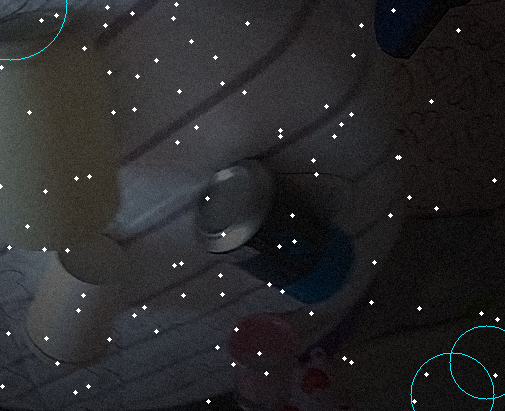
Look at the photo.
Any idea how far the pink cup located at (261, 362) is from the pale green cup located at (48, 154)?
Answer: about 0.305 meters
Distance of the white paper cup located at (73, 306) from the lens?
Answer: about 0.292 meters
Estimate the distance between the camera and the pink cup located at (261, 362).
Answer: about 0.421 meters
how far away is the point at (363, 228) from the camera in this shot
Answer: about 0.385 meters
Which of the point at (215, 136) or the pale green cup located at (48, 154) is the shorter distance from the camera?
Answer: the pale green cup located at (48, 154)
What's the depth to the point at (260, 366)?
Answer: about 0.418 meters
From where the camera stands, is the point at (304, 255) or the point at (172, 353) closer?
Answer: the point at (304, 255)
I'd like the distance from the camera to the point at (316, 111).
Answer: about 0.288 meters
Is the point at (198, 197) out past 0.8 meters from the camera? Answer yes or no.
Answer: no
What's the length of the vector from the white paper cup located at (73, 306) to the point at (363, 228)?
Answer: about 0.240 meters
